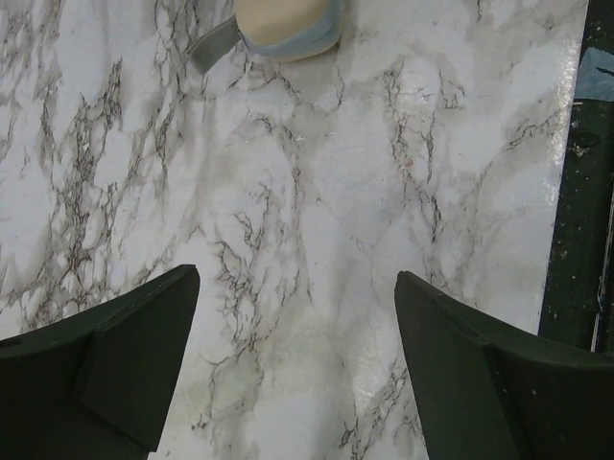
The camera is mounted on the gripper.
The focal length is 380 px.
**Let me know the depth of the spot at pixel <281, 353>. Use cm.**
27 centimetres.

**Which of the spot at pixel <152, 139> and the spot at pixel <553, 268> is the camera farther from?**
The spot at pixel <152, 139>.

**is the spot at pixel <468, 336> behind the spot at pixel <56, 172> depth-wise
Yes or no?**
No.

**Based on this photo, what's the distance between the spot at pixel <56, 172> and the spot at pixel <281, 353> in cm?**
30 centimetres.

